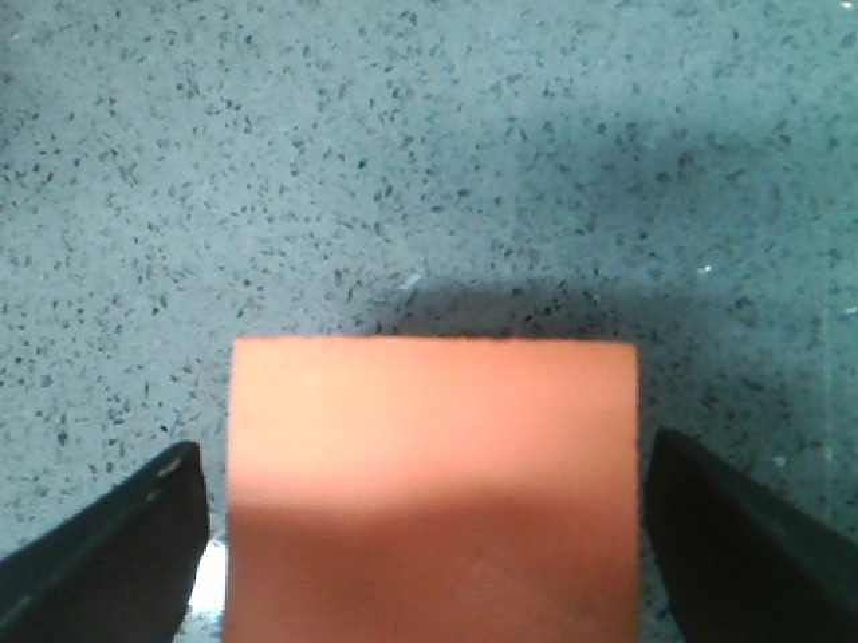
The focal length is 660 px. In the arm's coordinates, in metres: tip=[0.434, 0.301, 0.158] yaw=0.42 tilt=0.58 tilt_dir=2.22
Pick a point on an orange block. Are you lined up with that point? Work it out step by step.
Orange block: pixel (433, 489)
Going straight down, the gripper lands at: (441, 487)
Gap right in the image ~ 0.003 m
Gap up in the image ~ 0.002 m
Image right, in the arm's axes = (cos(yaw), sin(yaw)) = (cos(0.42), sin(0.42)) = (0.913, 0.408)
Image up, in the arm's axes = (-sin(yaw), cos(yaw)) = (-0.408, 0.913)
Move = gap right * image right + gap up * image up = 0.003 * (0.913, 0.408) + 0.002 * (-0.408, 0.913) = (0.002, 0.003) m
Target = tip + move = (0.434, 0.301) + (0.002, 0.003) = (0.436, 0.304) m
Length of the move = sqrt(0.002**2 + 0.003**2) = 0.004 m
Lined up (within 0.02 m)? 0.004 < 0.02, so yes
